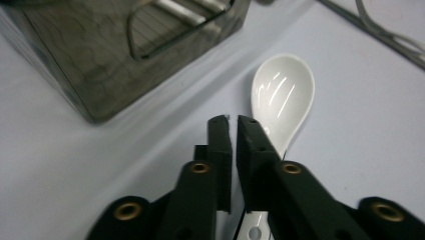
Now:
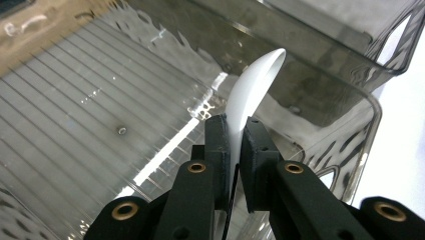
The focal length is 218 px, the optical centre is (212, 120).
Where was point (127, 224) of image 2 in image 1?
on the gripper
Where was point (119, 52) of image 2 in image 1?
out of view
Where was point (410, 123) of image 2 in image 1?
out of view
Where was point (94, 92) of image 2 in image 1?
out of view
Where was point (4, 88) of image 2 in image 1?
out of view
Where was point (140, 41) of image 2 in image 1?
out of view
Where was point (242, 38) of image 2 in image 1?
out of view
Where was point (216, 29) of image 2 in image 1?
out of view
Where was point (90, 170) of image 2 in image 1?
out of view
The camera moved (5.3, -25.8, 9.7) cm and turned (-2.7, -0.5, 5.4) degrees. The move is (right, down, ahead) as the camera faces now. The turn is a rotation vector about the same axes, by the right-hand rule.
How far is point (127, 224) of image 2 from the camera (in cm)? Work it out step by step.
Match in image 1: it moves with the camera, so can't triangulate
Depth ≈ 5.1 cm
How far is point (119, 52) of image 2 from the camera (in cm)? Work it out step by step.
Match in image 1: out of view, so can't triangulate
Depth ≈ 20.4 cm
